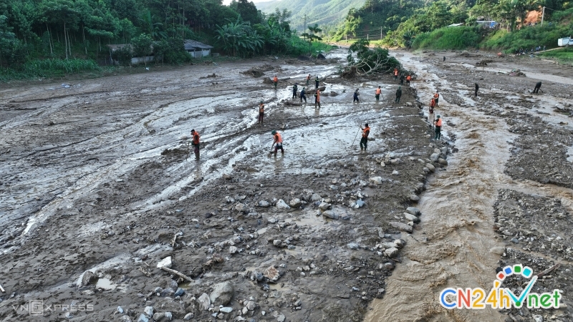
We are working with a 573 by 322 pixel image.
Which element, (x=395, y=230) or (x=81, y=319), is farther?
(x=395, y=230)

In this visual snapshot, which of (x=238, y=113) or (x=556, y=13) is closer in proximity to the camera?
(x=238, y=113)

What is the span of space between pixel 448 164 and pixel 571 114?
37.8 ft

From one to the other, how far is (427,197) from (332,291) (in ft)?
17.6

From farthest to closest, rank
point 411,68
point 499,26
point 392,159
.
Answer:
point 499,26 > point 411,68 > point 392,159

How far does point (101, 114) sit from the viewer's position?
19625 mm

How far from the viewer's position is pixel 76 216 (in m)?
9.05

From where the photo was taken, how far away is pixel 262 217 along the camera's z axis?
896 cm

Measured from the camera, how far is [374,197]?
1000cm

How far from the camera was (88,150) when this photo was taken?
46.0 feet

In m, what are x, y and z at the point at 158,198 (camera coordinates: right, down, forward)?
(-3.87, 1.14, 10.09)

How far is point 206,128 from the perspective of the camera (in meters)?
17.4

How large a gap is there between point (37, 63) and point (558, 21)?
2457 inches

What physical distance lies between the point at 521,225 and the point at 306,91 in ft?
66.4

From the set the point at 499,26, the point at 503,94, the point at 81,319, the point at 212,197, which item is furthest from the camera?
the point at 499,26

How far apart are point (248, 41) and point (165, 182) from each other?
44.4 m

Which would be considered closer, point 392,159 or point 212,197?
point 212,197

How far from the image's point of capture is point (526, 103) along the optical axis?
70.4 feet

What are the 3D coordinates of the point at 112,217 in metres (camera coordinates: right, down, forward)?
(-4.70, 1.52, 8.98)

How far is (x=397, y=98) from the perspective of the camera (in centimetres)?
2211

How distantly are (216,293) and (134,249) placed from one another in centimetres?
269

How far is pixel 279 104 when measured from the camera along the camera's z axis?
22.7m

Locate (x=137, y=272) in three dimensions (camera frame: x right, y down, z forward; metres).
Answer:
(-3.06, 2.31, 6.87)
